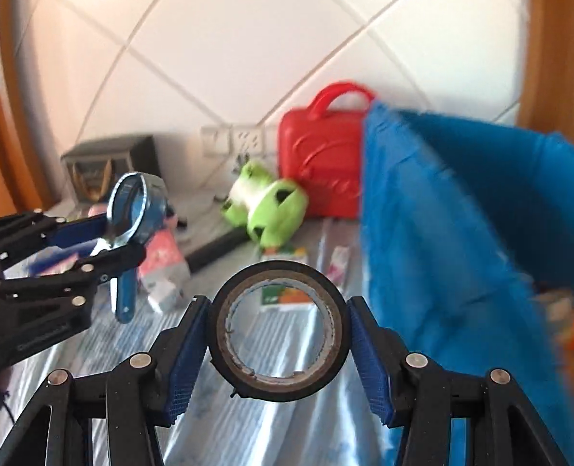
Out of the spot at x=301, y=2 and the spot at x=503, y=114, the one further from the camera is the spot at x=503, y=114.
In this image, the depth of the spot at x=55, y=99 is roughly 0.64 metres.
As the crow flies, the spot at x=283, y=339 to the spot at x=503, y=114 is 0.78 metres.
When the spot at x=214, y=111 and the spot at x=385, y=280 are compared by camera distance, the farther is the spot at x=214, y=111.
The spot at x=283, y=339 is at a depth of 0.43 metres.
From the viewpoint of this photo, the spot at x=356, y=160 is 0.55 metres away.
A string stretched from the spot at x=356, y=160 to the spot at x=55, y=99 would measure 0.89 metres.
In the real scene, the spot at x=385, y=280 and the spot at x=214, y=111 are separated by 0.59 metres, point to point.
